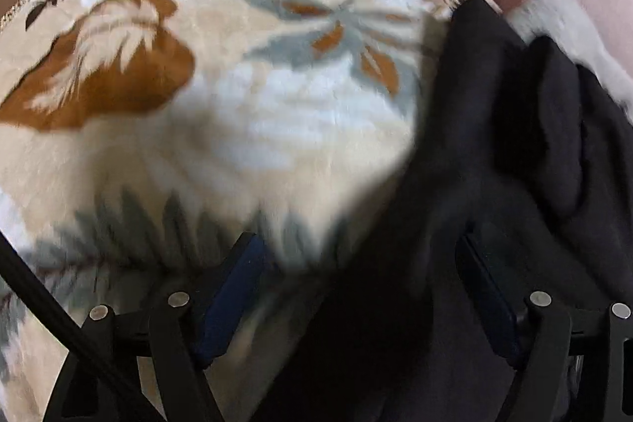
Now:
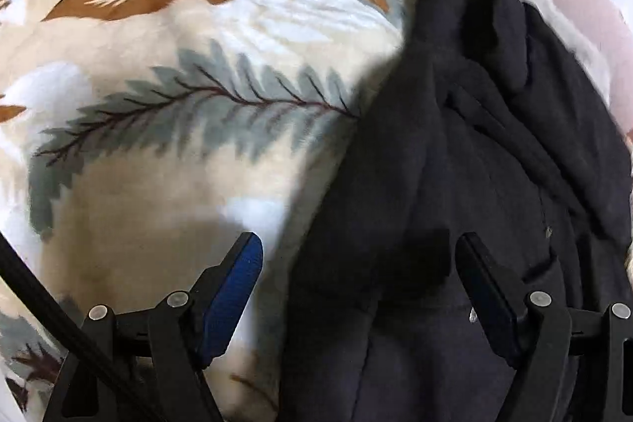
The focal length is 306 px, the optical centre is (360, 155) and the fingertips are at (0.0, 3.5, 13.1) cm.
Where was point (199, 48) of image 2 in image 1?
[115, 196]
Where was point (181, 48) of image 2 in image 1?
[97, 189]
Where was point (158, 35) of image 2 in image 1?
[79, 164]
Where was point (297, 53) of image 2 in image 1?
[247, 189]
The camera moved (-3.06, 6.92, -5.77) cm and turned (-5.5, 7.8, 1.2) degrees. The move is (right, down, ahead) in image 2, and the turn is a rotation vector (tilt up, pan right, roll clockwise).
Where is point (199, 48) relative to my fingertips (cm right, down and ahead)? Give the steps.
Same point in image 1: (115, 196)
Lens distortion: too large to triangulate
Depth: about 14.3 cm
Right of the camera: about -8.8 cm
Down from the camera: about -5.8 cm
Offset = (right, down, depth) - fingertips = (-8.8, -5.8, 14.3) - (0.0, 3.5, 13.1) = (-8.8, -9.3, 1.2) cm
Would closing now pinch that exact spot? no
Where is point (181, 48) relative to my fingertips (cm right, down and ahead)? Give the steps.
Same point in image 1: (97, 189)
Lens distortion: too large to triangulate
Depth: about 13.9 cm
Right of the camera: about -9.7 cm
Down from the camera: about -5.9 cm
Offset = (right, down, depth) - fingertips = (-9.7, -5.9, 13.9) - (0.0, 3.5, 13.1) = (-9.7, -9.4, 0.8) cm
Would closing now pinch that exact spot? no
